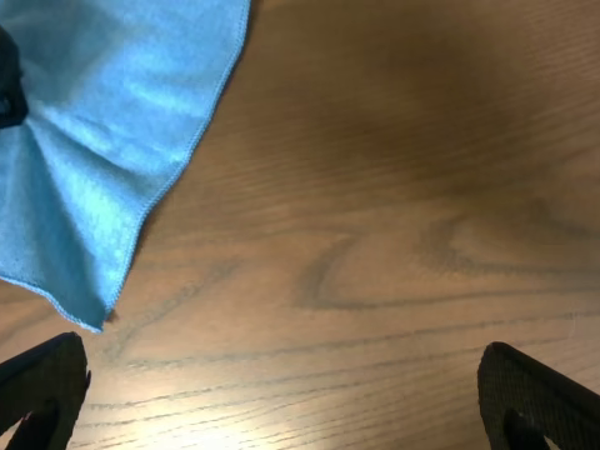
| camera-to-pixel (550, 170) distance (m) | 0.30 |
| farther one between pixel (553, 424) and pixel (378, 170) | pixel (378, 170) |
| pixel (475, 240) distance from viewpoint (m) | 0.29 |
| sensor-to-pixel (275, 394) distance (m) | 0.27 |
| camera depth of pixel (388, 133) (m) | 0.30 |
| depth to pixel (184, 145) (m) | 0.29 |
